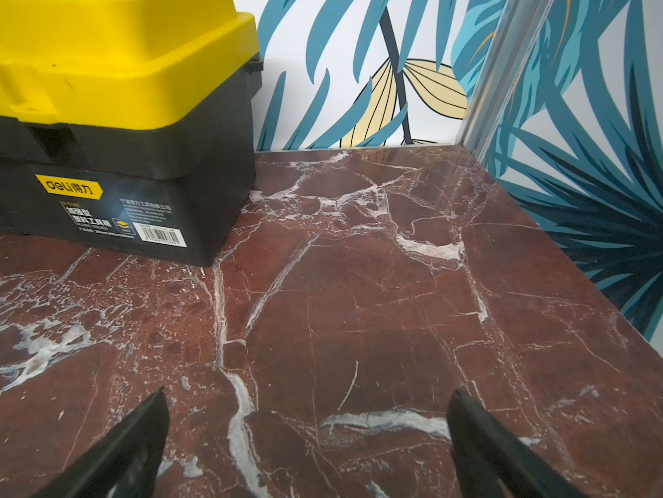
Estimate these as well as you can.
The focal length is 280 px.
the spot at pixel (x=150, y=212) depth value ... 7.8 inches
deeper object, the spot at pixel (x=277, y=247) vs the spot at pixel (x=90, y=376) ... the spot at pixel (x=277, y=247)
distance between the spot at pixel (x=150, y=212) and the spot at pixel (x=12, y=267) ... 6.6 inches
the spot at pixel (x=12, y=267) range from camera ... 9.2 inches
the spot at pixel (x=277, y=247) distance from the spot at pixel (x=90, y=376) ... 6.7 inches
